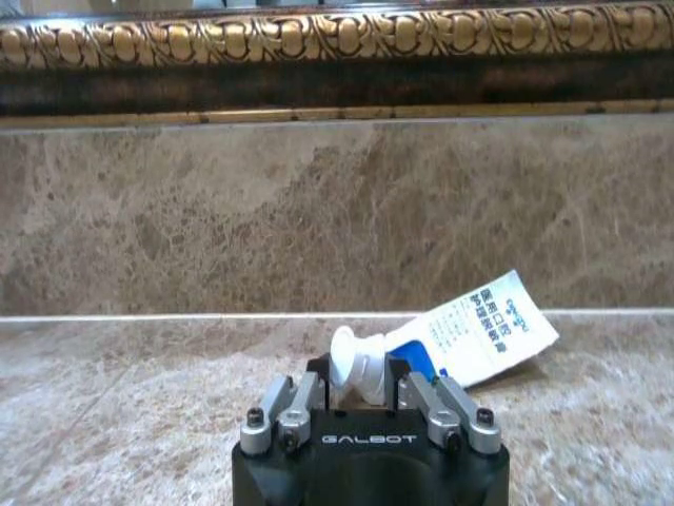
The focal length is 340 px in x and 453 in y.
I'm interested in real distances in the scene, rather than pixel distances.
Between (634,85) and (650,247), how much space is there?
3.72 inches

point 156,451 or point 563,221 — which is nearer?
point 156,451

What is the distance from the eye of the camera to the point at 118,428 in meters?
0.206

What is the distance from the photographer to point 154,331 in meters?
0.284

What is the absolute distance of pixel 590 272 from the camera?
27.1cm

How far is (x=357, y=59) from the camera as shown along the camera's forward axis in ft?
0.779

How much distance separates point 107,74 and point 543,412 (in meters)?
0.342

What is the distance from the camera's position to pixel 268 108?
0.256 meters

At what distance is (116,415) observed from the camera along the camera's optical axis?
214 mm

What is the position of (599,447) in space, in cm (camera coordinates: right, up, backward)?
(14.3, -7.7, -18.7)

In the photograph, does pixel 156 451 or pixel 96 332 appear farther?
pixel 96 332

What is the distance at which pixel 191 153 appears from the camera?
0.266 meters

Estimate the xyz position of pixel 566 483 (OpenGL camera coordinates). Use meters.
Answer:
(0.114, -0.084, -0.172)

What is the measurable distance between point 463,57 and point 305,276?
0.168 meters

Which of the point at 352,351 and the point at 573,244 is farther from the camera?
the point at 573,244

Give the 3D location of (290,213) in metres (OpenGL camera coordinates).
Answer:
(-0.040, 0.028, -0.273)

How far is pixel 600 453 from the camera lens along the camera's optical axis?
7.25 inches

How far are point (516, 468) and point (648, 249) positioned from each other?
0.192 meters

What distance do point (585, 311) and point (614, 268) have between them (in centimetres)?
3.3

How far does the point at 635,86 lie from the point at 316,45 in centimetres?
22.4

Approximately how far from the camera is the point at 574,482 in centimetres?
17.2
